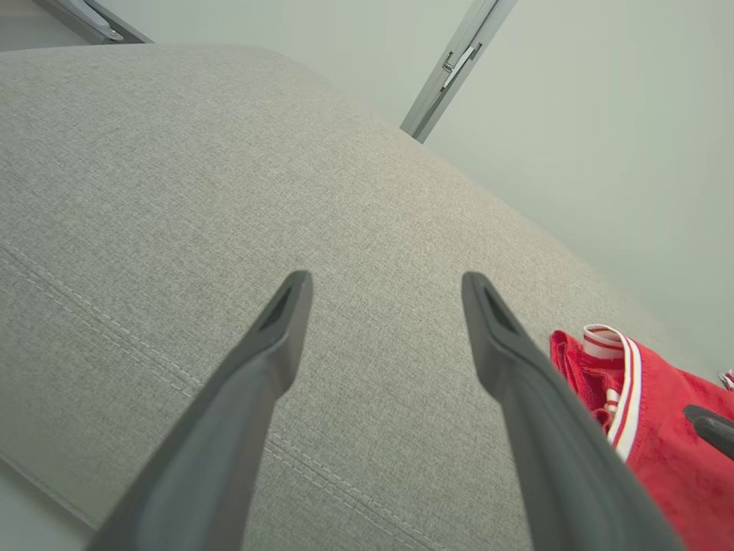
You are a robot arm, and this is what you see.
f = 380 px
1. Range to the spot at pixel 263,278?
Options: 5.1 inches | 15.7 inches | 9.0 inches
9.0 inches
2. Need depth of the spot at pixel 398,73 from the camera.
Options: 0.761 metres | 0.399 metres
0.761 metres
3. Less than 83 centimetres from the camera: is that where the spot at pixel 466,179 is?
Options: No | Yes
Yes
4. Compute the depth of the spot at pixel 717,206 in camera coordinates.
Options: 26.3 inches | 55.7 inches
26.3 inches
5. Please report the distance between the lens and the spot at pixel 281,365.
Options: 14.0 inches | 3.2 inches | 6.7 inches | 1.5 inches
3.2 inches
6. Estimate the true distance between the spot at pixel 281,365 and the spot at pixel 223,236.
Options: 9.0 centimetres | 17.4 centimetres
17.4 centimetres
